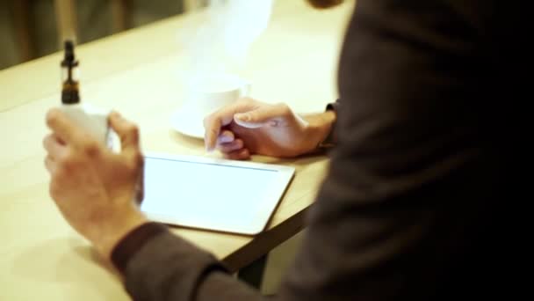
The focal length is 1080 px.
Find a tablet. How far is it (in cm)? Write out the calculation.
Location: (212, 192)
Endpoints: (144, 188), (281, 195)
Size in the image = sqrt((281 - 144)^2 + (195 - 188)^2) = 137 px
Actual size ≈ 18.0 cm
Depth = focal length * actual size / size in the image = 1080 * 18.0 / 137 = 141.9 cm
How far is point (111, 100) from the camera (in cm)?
169.9
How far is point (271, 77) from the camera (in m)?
1.82
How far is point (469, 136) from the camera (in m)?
1.02
